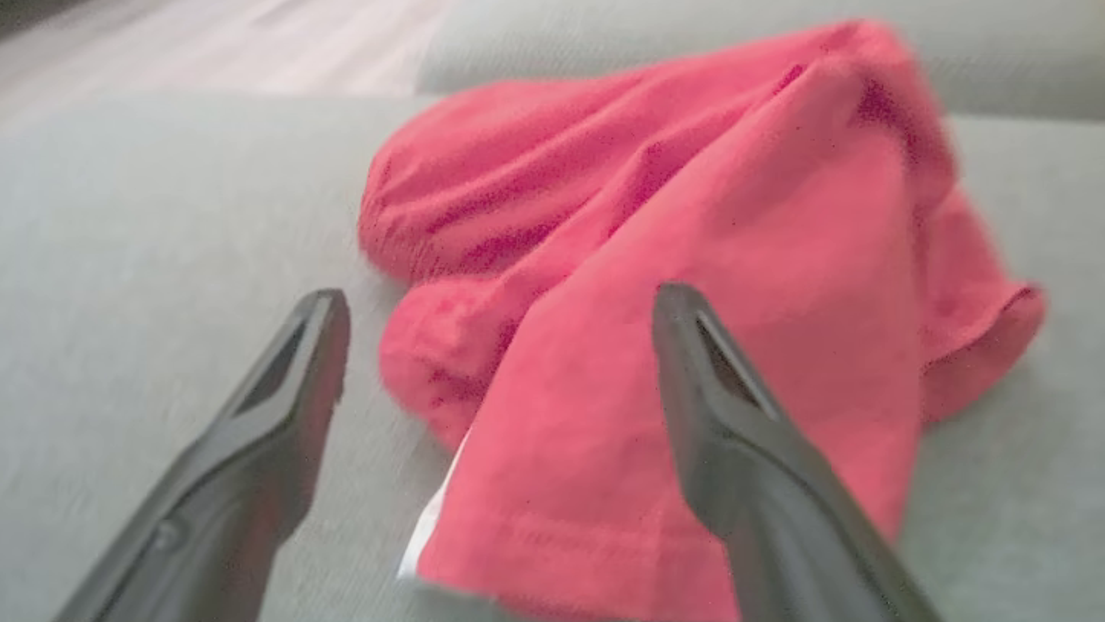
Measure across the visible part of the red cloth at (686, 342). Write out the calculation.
Actual span ≈ 17.4 cm
Endpoints: (392, 393), (1023, 284)
Span in pixels = √((1023 - 392)² + (393 - 284)²) = 640 px
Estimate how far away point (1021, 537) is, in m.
0.17
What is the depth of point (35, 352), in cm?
29.8
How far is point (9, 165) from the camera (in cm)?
47.9
